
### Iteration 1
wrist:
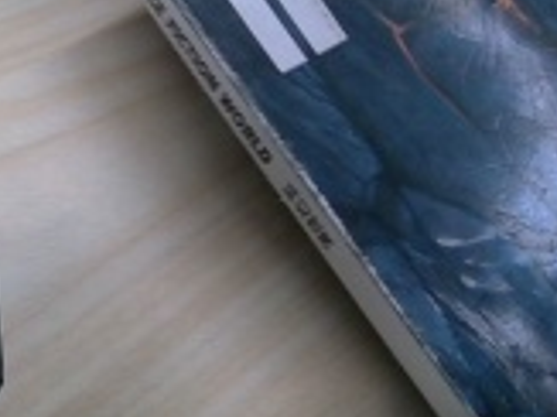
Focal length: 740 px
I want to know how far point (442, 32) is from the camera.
Approximately 14.5 centimeters.


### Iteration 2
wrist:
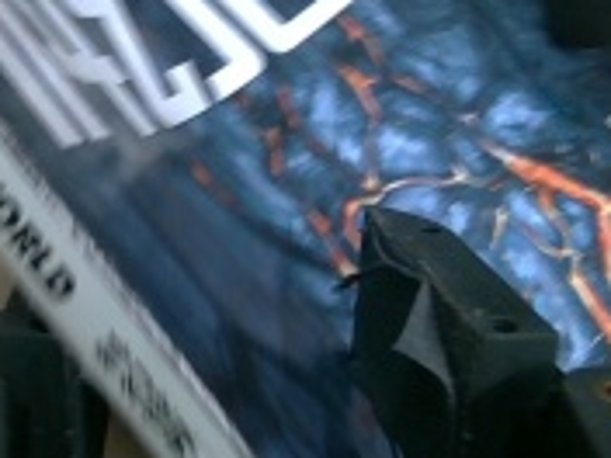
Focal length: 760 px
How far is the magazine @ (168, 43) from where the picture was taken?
Approximately 13.8 centimeters.


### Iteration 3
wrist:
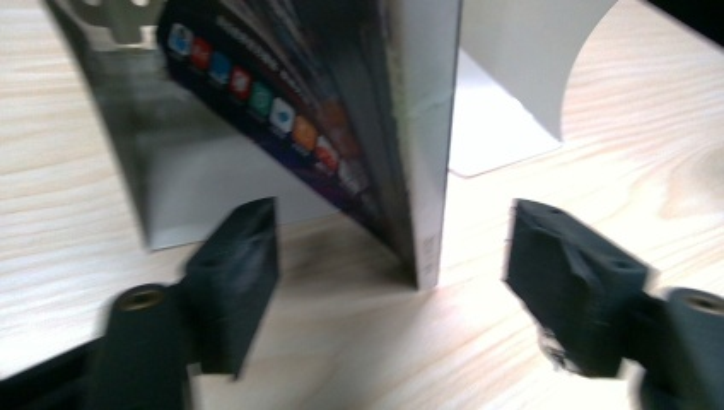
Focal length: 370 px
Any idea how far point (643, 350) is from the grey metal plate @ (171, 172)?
Approximately 17.4 centimeters.

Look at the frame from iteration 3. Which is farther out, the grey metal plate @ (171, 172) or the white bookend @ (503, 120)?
The white bookend.

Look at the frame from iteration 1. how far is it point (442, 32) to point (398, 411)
Approximately 7.3 centimeters.

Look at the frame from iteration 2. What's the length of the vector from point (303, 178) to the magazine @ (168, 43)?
Approximately 3.6 centimeters.

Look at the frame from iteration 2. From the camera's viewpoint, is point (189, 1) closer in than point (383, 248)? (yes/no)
No.

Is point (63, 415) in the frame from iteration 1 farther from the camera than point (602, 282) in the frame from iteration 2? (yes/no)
No.

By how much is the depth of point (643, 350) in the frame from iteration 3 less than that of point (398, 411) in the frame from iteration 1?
6.9 centimeters.

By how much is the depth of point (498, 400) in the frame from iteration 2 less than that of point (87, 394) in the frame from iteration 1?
4.7 centimeters.

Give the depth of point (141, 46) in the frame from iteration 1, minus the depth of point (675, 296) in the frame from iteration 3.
9.2 centimeters.

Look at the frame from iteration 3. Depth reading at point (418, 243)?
Approximately 12.5 centimeters.

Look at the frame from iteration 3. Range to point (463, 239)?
Approximately 17.4 centimeters.

